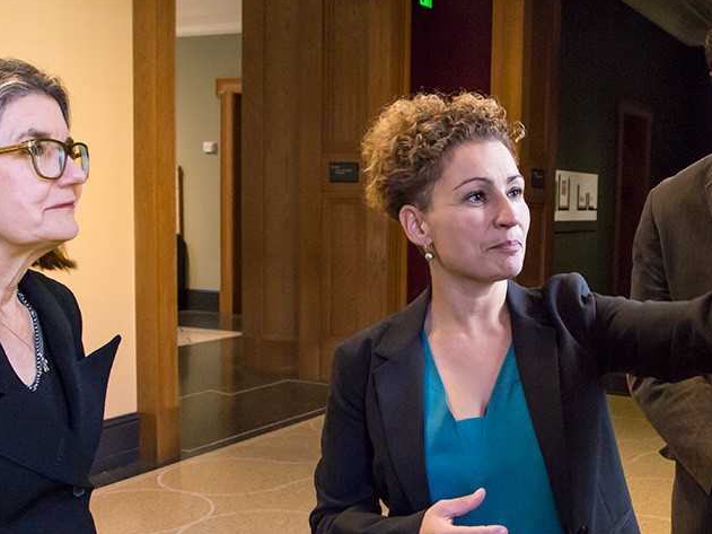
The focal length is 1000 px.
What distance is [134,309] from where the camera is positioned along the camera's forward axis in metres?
5.03

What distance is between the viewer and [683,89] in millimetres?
12152

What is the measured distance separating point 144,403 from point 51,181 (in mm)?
3784

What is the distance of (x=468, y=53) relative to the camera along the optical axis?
282 inches

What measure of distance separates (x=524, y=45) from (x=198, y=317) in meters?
5.56

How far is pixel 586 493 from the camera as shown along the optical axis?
1.39 meters

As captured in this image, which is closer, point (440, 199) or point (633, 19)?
point (440, 199)

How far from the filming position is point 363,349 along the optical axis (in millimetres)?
1489

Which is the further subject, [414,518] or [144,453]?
[144,453]

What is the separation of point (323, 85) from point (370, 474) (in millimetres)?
5814

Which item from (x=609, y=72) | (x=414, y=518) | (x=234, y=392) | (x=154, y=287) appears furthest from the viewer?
(x=609, y=72)

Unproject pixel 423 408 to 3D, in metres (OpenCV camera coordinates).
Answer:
(0.10, 0.20, 1.42)

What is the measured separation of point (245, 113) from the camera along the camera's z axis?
7.61 m

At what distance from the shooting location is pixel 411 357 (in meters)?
1.45

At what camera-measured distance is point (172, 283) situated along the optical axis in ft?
16.7

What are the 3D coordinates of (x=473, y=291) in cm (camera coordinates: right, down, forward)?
(18, 4, 149)

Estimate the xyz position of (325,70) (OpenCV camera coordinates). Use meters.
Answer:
(-0.20, -1.37, 7.08)

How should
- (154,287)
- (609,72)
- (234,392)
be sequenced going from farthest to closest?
(609,72) > (234,392) > (154,287)

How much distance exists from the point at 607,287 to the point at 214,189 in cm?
449

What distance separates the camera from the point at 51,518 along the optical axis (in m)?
1.35

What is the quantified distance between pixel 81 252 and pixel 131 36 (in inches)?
42.9

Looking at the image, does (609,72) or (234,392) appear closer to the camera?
(234,392)

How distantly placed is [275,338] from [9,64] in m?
6.28
